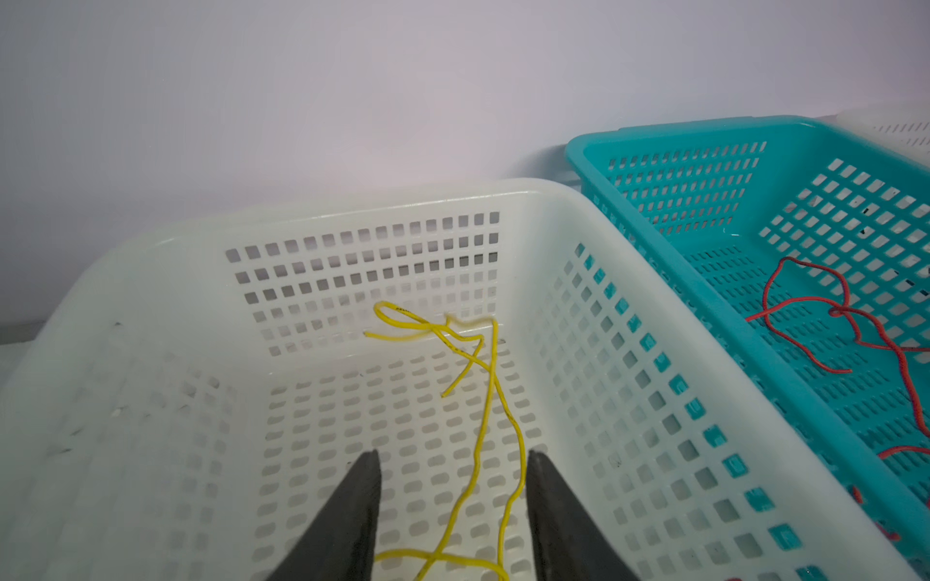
Query: Robot, how far up or down in your own frame do you need to shift to line up with the teal basket near column 724, row 194?
Result: 0.020 meters up
Query: If we only count the gripper's forward direction, how far is the white perforated basket near column 201, row 390 from the fingertips?
(a) 0.128 meters
(b) 0.047 meters
(c) 0.078 meters
Result: c
Query: How far forward of the tool tip is the teal basket near column 724, row 194, along the tool axis?
(a) 0.375 meters
(b) 0.550 meters
(c) 0.806 meters
(d) 0.256 meters
Result: d
Query: Looking at the gripper, is the white perforated basket near column 201, row 390 off to its left or its right?
(a) right
(b) left
Result: b
